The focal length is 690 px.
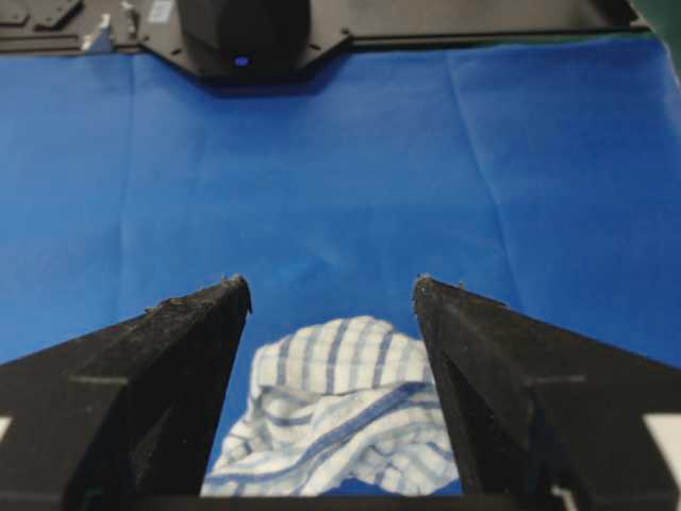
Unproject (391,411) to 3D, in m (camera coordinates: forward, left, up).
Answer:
(0.371, -0.030, -0.078)

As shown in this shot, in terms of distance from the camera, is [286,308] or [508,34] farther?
[508,34]

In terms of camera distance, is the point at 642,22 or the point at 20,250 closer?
the point at 20,250

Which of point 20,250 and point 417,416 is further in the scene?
point 20,250

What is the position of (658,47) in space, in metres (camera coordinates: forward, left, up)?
(0.729, -0.340, 0.232)

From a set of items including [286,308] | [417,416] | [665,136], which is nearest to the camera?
[417,416]

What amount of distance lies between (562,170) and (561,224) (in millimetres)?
66

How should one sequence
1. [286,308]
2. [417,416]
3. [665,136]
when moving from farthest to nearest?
[665,136] → [286,308] → [417,416]

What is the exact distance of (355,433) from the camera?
37.0 cm

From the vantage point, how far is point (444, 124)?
2.100 feet

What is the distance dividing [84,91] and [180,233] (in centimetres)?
22.0

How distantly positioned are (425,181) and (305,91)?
0.539 ft

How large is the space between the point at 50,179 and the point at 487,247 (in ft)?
1.198

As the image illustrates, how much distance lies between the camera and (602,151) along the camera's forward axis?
2.025 feet

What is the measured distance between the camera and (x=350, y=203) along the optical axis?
56.9 cm

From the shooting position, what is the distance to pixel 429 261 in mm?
529

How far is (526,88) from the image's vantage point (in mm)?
677

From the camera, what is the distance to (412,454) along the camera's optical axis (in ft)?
1.239

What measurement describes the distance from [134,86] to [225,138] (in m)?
0.121

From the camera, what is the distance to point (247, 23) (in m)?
0.663

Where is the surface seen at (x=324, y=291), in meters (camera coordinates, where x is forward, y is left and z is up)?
(0.508, 0.009, -0.018)

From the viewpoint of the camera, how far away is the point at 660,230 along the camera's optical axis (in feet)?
1.820

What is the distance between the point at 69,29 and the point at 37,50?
44 millimetres
